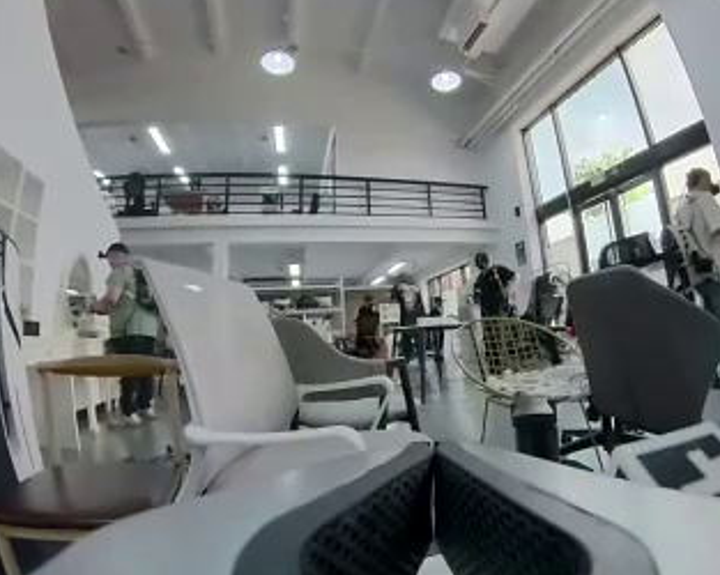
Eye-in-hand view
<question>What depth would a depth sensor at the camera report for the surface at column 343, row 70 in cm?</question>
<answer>around 441.3 centimetres</answer>
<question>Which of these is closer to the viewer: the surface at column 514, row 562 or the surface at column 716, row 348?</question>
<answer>the surface at column 514, row 562</answer>
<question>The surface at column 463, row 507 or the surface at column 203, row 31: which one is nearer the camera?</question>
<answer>the surface at column 463, row 507</answer>
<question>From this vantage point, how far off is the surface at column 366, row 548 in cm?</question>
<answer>around 8.0 centimetres</answer>
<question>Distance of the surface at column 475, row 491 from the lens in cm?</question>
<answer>around 8.4 centimetres</answer>
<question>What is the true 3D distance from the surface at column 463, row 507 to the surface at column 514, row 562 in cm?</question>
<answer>around 2.2 centimetres</answer>
